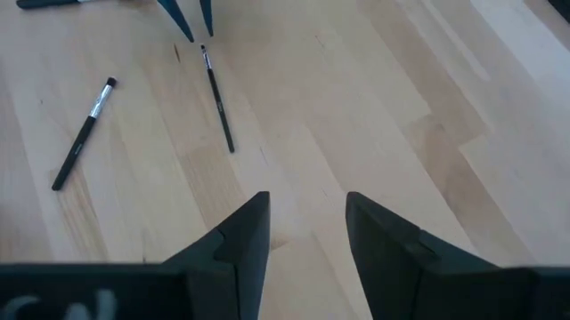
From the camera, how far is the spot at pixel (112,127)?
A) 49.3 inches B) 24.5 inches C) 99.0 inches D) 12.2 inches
D
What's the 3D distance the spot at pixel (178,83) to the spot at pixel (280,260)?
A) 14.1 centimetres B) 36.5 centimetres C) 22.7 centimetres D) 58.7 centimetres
C
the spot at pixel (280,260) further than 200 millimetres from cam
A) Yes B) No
A
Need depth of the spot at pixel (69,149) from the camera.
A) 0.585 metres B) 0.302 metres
B
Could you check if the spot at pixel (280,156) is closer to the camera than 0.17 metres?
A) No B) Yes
A
